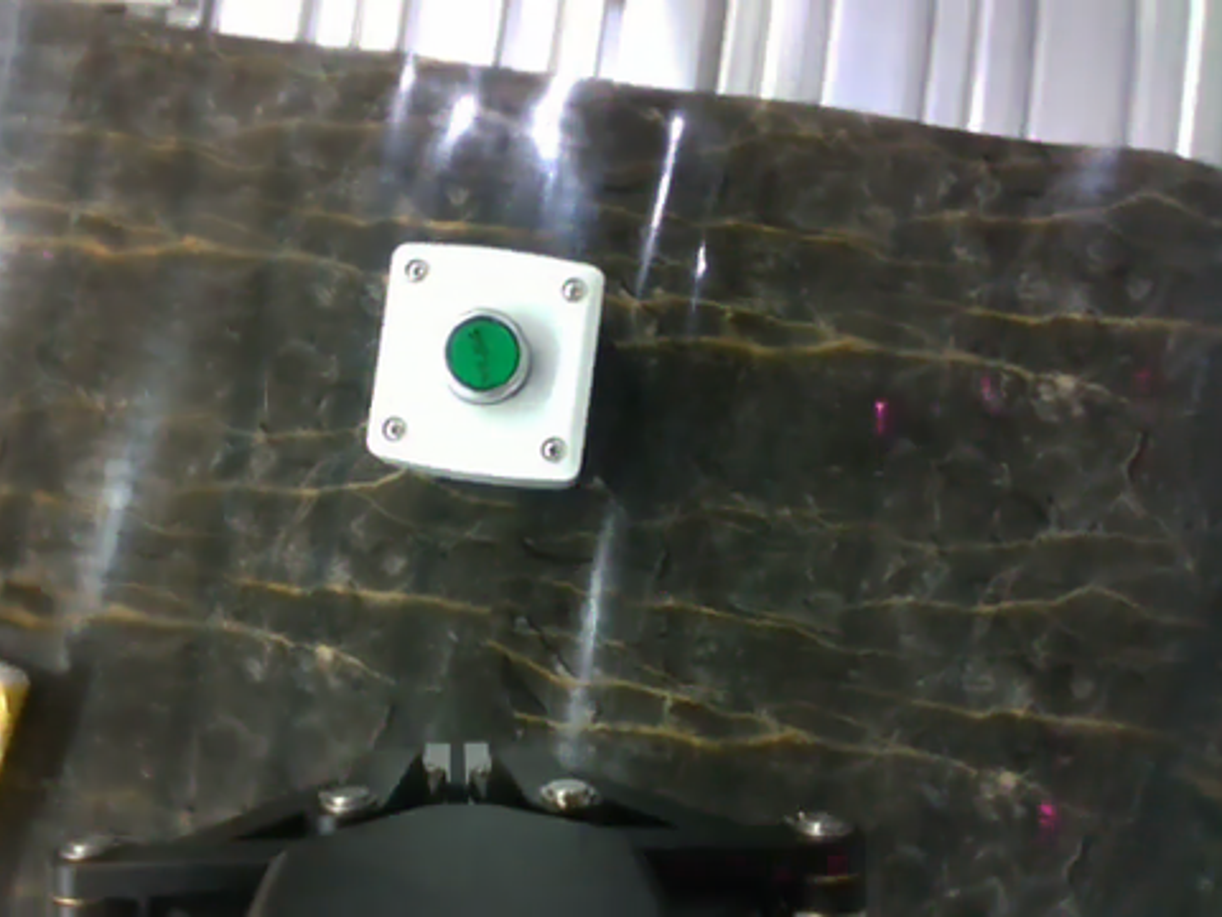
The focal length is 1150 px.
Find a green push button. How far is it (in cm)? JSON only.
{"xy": [484, 352], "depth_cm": 35.4}
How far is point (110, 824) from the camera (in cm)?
43.0
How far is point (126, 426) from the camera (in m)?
0.443
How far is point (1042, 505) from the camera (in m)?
0.425
